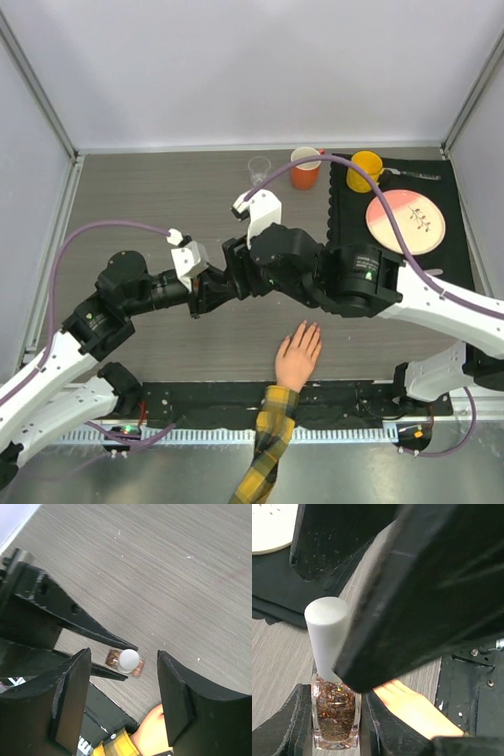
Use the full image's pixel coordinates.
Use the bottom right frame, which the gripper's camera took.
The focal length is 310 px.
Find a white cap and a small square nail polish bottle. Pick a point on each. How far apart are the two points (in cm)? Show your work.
White cap: pixel (326, 631), depth: about 10.2 cm
Small square nail polish bottle: pixel (335, 717), depth: about 12.2 cm
Gap across the image: about 3.3 cm
Depth gap = 12.2 - 10.2 = 2.0 cm
Total distance = sqrt(gap across the image^2 + depth gap^2) = sqrt(3.3^2 + 2.0^2) = 3.9 cm
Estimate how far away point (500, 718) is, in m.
0.435
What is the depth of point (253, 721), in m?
0.410
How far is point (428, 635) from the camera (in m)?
0.073
